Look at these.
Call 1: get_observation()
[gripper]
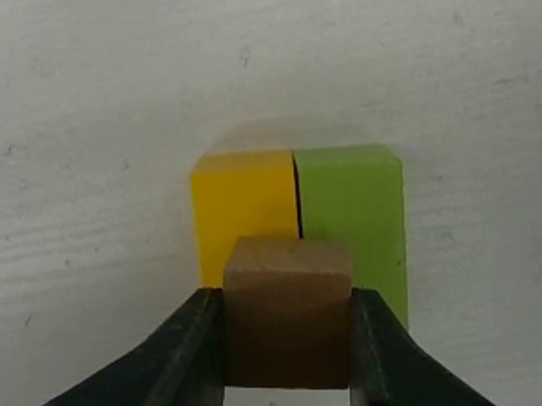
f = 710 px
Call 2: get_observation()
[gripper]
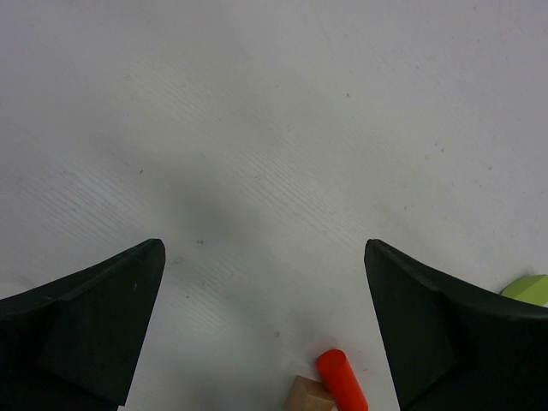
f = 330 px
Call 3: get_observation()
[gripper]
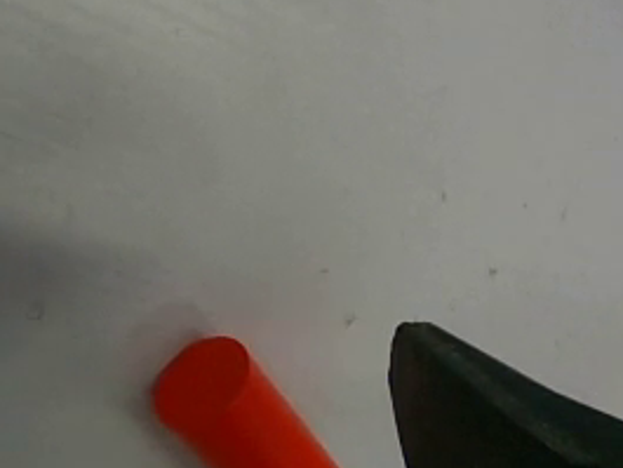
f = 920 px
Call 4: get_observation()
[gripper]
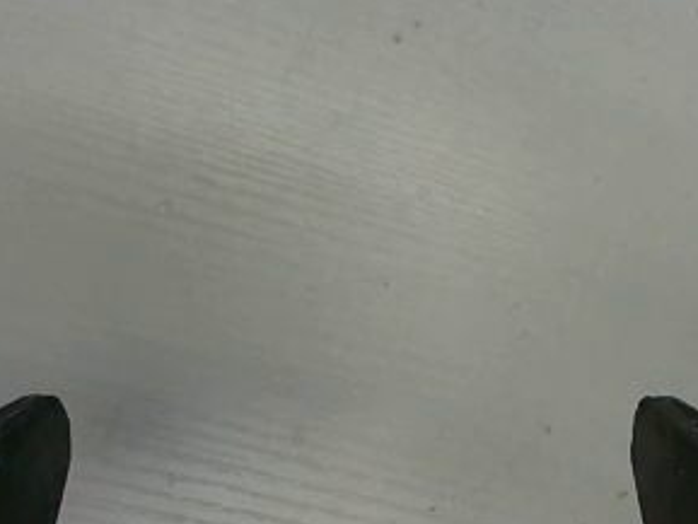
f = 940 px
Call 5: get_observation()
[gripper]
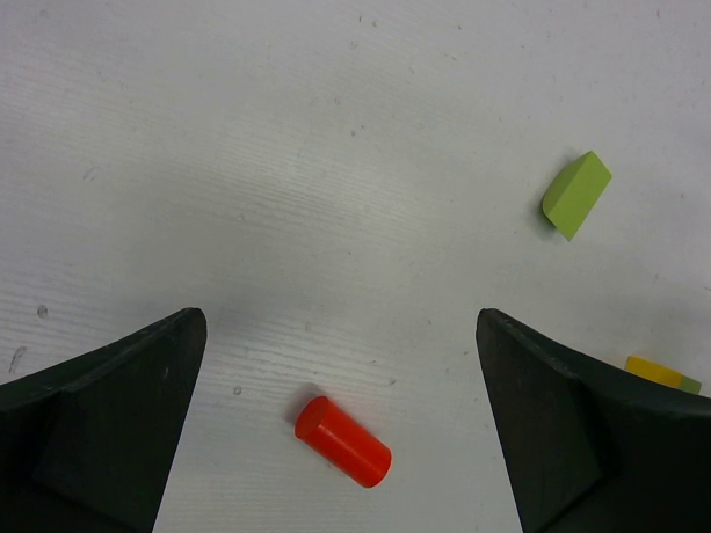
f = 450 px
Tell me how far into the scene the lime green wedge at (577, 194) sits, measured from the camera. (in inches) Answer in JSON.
{"result_in": 10.7}
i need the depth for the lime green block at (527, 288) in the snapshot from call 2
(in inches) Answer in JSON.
{"result_in": 11.5}
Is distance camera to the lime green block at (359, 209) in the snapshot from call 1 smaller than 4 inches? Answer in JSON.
{"result": false}
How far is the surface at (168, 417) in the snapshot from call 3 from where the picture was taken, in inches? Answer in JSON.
{"result_in": 7.6}
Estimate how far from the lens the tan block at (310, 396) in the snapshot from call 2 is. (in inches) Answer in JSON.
{"result_in": 9.4}
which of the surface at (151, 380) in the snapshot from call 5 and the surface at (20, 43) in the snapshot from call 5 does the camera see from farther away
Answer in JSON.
{"result": "surface at (20, 43) in the snapshot from call 5"}
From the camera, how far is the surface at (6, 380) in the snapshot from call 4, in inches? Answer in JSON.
{"result_in": 8.4}
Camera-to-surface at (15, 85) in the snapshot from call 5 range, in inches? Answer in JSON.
{"result_in": 7.2}
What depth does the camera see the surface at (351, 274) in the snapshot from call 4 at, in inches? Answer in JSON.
{"result_in": 9.4}
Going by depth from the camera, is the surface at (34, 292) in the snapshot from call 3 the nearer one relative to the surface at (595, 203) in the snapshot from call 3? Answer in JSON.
{"result": true}
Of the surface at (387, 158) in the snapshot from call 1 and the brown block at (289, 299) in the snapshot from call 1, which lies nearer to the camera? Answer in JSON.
{"result": "brown block at (289, 299) in the snapshot from call 1"}
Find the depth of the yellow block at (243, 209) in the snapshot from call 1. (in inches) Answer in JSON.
{"result_in": 6.4}
